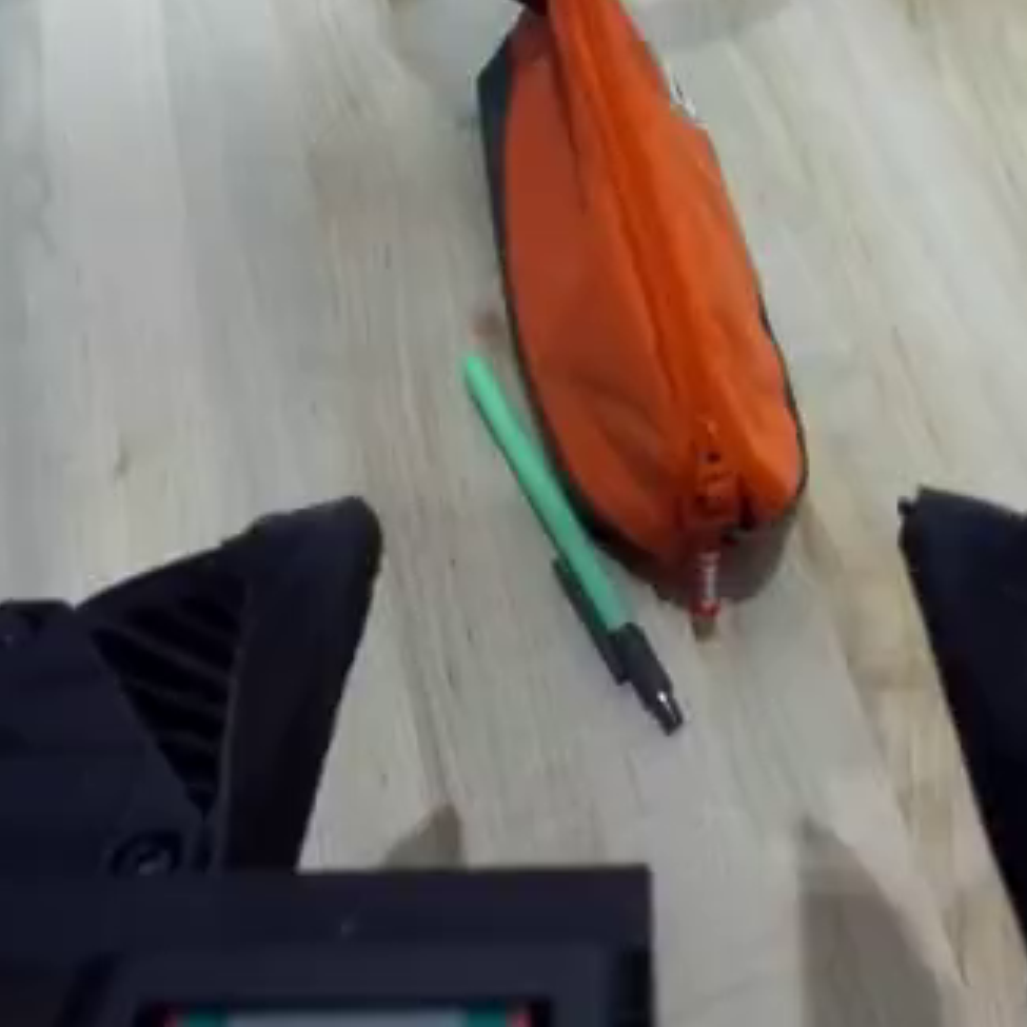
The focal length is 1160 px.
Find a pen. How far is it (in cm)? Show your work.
Position in the image: (624, 646)
Opposite edges: (465, 368), (671, 731)
Size in the image = √((671 − 465)² + (731 − 368)²) = 417 px
Actual size ≈ 14.2 cm
Depth = focal length × actual size ÷ size in the image = 1160 × 14.2 ÷ 417 = 39.5 cm
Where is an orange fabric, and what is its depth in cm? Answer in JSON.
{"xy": [652, 358], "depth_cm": 32.2}
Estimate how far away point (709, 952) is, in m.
0.327
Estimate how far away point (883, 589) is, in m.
0.387
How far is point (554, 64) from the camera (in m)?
0.390
